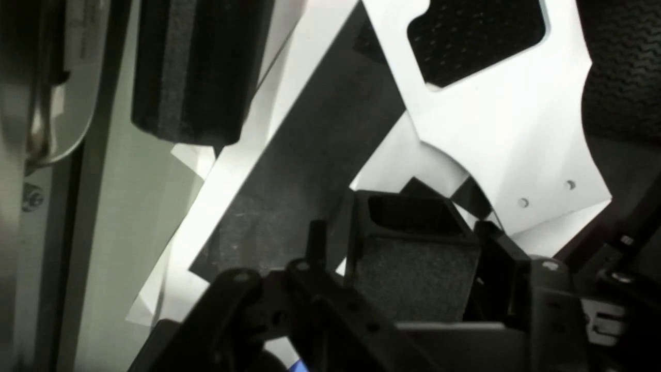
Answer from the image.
**Question:** what's the real distance the black block @ (412,279) to the white sheet @ (506,129)
I need it in inches. Roughly is fine. Just the number.
**Answer:** 3

**Question:** Work out how far the white sheet @ (506,129) is from the camera's viewpoint. I need it in inches. Roughly is fine. Just the number.
**Answer:** 6

**Question:** Distance between the spot at pixel (513,52) and the spot at pixel (324,133) please
I need it in inches. Roughly is fine. Just the number.
**Answer:** 3

**Question:** What's the difference between how far the black block @ (412,279) is and how far the spot at pixel (227,272) is from the camera? I need it in inches. Roughly is fine. Just the number.
**Answer:** 1

**Question:** Please tell me the depth of the spot at pixel (382,184) as seen from the camera. I need it in inches. Roughly is fine. Just the number.
**Answer:** 7

